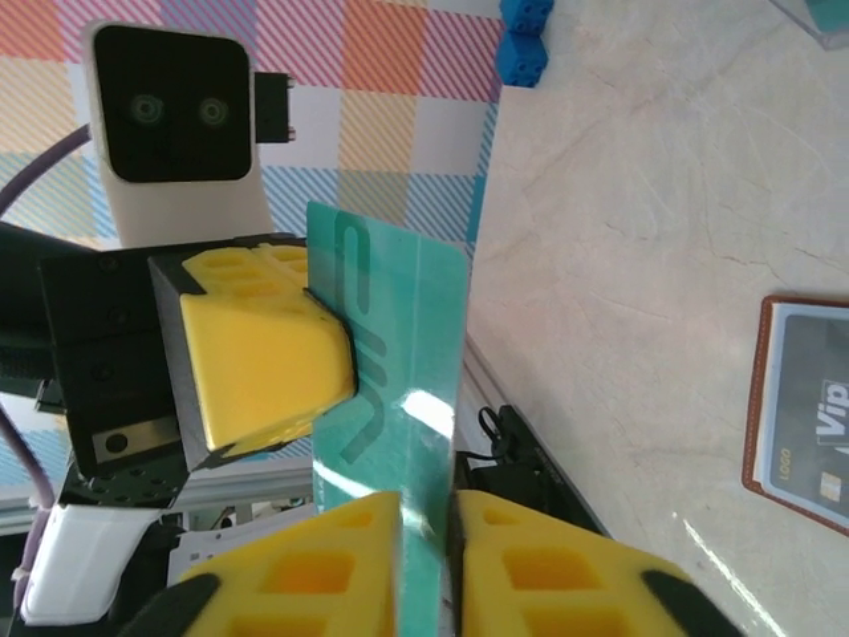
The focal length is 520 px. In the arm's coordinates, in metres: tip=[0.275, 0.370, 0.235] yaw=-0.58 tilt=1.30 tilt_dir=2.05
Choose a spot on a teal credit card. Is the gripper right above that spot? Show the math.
Teal credit card: at (395, 282)
Spot straight below the gripper: right of the image
Gap right in the image ≈ 0.002 m
Gap up in the image ≈ 0.042 m
Image right, in the arm's axes = (cos(yaw), sin(yaw)) = (cos(-0.58), sin(-0.58)) = (0.836, -0.548)
Image up, in the arm's axes = (-sin(yaw), cos(yaw)) = (0.548, 0.836)
Move = gap right × image right + gap up × image up = 0.002 × (0.836, -0.548) + 0.042 × (0.548, 0.836) = (0.025, 0.034) m
Goal = tip + move = (0.275, 0.370) + (0.025, 0.034) = (0.300, 0.404) m
Length of the move = √(0.025² + 0.034²) = 0.042 m
Lined up (within 0.02 m)? 0.042 ≥ 0.02, so no
